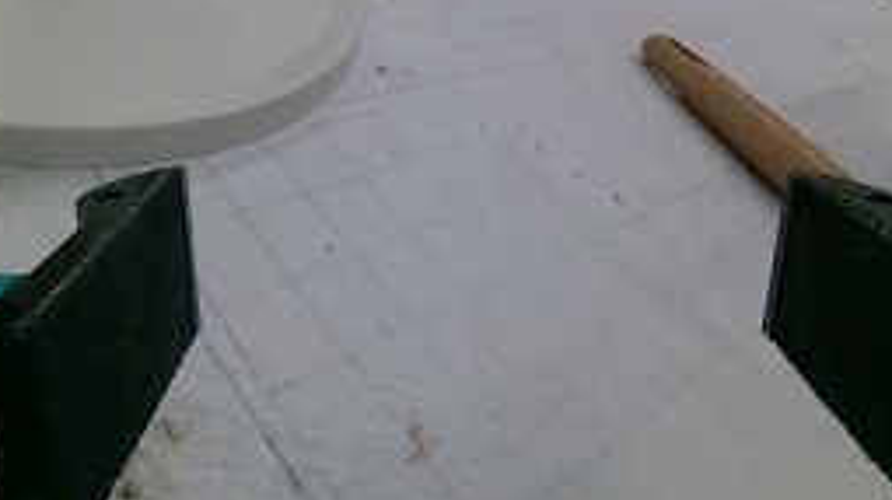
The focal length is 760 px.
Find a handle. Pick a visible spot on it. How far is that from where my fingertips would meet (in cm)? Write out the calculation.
Where the fingertips would meet: pixel (474, 228), depth ≈ 11.4 cm
Handle: pixel (732, 117), depth ≈ 29.2 cm
Ahead = object depth − fingertip depth = 29.2 − 11.4 = 17.8 cm
Right of the fingertips ≈ 11.5 cm
Down from the fingertips ≈ -3.1 cm
Straight-line distance = √(ahead² + right² + down²) = √(17.8² + 11.5² + (-3.1)²) = 21.4 cm
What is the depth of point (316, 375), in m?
0.162
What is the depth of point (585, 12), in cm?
35.3
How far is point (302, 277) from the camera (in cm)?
18.1
